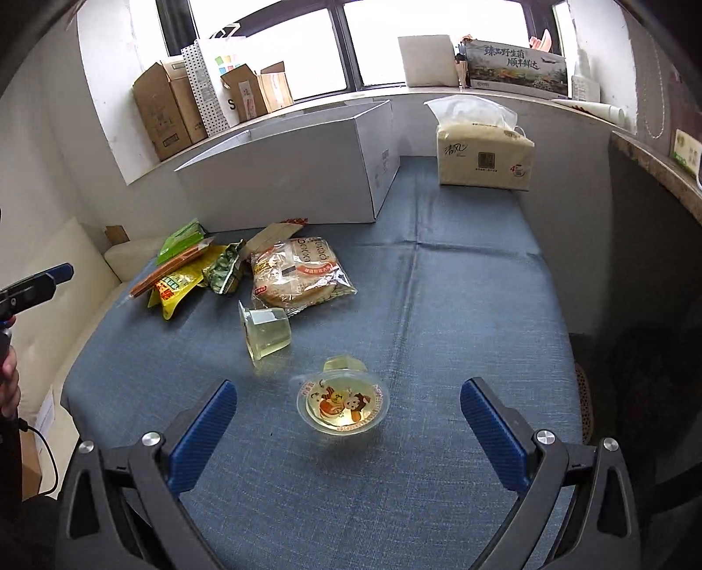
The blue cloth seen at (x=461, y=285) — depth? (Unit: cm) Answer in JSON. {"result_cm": 20.0}
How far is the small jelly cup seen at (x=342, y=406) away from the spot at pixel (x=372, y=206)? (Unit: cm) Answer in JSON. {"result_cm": 21.7}
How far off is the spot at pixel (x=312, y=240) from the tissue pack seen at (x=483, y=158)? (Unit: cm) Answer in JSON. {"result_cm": 24.7}
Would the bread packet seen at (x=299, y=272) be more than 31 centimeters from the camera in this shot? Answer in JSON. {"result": false}
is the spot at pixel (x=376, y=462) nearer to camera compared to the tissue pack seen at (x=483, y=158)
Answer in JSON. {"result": true}
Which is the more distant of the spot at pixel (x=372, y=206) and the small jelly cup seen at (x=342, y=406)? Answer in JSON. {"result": "spot at pixel (x=372, y=206)"}
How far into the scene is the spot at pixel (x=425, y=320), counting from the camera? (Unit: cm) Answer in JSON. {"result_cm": 18.5}
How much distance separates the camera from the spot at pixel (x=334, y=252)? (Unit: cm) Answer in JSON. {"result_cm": 26.6}
